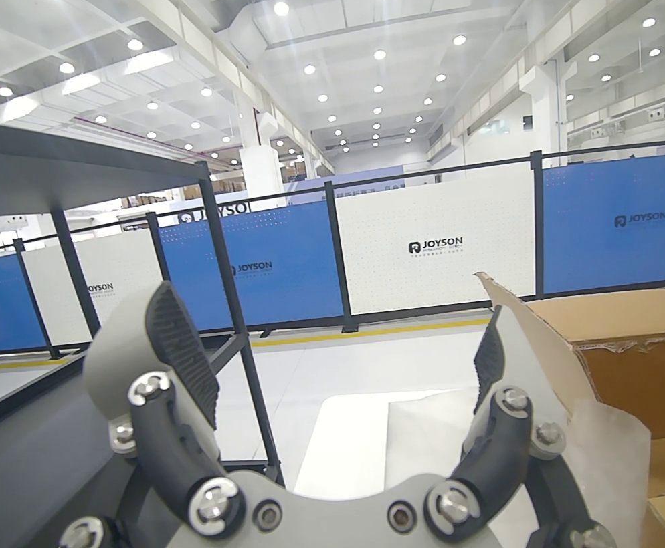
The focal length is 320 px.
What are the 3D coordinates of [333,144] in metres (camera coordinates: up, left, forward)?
(2.473, -0.025, 6.174)

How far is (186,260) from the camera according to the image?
8.593ft

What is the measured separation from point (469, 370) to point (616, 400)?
57.91 inches

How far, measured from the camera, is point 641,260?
2.27m

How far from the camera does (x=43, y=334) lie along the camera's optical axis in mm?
2886

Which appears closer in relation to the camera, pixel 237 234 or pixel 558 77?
pixel 237 234

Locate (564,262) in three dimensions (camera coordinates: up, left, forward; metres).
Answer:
(0.085, -1.740, 2.334)

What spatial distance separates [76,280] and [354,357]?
1.70 m

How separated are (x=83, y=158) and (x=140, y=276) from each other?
2.68 metres

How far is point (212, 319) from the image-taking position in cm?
269.9

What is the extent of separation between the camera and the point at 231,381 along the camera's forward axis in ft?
6.61

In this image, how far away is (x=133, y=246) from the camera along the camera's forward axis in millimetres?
2638

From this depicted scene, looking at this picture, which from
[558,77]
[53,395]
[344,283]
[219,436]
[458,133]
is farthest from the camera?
[458,133]

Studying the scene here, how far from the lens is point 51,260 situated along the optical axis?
2730mm

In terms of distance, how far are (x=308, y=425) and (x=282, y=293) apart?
130.3 centimetres

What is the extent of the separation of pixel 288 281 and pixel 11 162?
229.0cm

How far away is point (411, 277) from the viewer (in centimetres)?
248.1

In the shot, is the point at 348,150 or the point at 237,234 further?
the point at 348,150

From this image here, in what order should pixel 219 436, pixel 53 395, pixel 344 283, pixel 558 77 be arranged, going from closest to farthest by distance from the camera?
pixel 53 395, pixel 219 436, pixel 344 283, pixel 558 77

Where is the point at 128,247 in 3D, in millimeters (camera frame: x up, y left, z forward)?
(224, 1707, 2643)

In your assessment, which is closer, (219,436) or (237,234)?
(219,436)

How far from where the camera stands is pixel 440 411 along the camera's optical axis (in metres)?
0.54

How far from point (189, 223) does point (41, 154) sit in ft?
7.97
